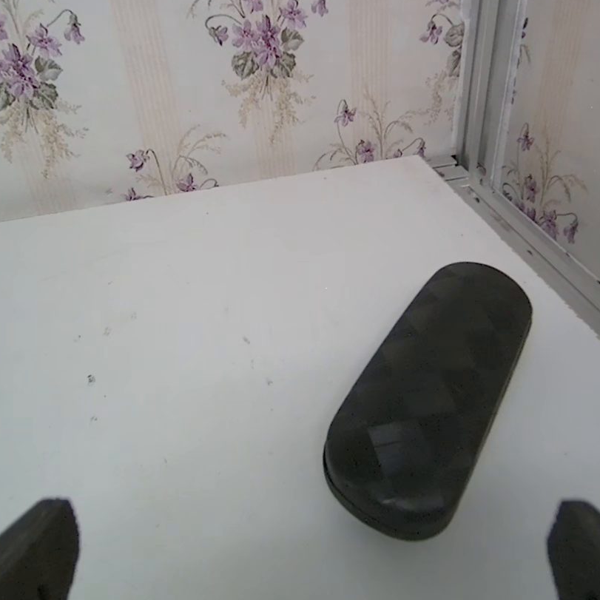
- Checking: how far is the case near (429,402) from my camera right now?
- 222 mm
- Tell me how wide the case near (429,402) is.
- 63 mm
